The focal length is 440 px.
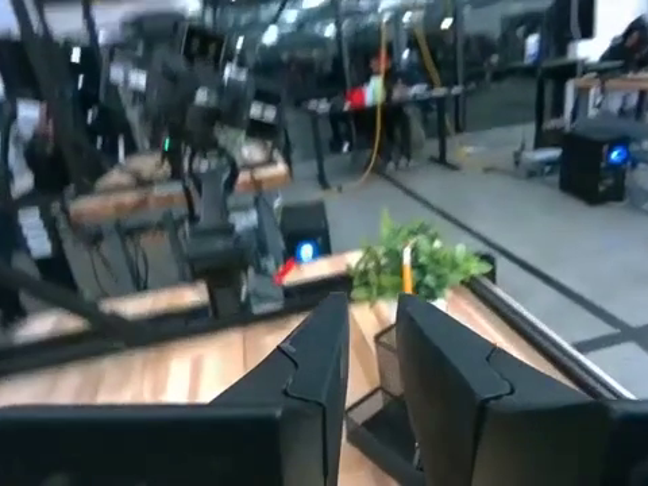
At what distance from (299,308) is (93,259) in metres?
1.36

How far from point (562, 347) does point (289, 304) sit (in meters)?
0.37

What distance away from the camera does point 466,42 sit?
4.39 meters

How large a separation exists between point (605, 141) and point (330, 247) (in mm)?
2200

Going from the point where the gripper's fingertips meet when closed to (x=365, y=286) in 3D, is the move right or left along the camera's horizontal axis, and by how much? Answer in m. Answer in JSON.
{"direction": "right", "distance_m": 0.037}

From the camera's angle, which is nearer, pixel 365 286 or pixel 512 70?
pixel 365 286

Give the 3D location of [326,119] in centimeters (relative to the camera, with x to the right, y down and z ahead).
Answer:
(2.4, -125.8, 447.3)

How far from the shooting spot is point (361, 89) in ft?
13.38

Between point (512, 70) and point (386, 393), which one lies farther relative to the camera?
point (512, 70)

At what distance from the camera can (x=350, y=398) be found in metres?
0.49

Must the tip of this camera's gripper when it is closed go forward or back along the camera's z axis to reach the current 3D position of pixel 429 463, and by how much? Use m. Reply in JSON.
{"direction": "back", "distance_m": 0.026}

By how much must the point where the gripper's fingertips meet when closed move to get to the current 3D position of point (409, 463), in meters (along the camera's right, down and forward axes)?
(0.060, 0.172, 0.267)

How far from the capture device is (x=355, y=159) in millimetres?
4654

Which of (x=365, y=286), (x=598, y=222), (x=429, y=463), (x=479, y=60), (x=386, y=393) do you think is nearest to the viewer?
(x=429, y=463)

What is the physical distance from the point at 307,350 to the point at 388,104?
175.16 inches

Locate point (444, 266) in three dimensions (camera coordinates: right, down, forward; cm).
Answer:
(14.3, 2.8, 51.5)

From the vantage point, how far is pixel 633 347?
5.609ft

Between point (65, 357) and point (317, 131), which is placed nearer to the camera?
point (65, 357)

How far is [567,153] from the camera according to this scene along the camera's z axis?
3254 mm

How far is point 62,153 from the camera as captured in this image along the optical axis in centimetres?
168.1

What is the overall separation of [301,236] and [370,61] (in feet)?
9.91

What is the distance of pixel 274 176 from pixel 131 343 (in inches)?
41.87

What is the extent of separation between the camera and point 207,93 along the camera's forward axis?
1.498 ft

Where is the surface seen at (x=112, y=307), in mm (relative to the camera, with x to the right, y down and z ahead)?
(-368, 112, 778)

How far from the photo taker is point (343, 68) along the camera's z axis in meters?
4.39

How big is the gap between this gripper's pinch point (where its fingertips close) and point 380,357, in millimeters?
343

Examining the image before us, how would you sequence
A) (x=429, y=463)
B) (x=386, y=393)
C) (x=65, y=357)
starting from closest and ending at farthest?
(x=429, y=463), (x=386, y=393), (x=65, y=357)
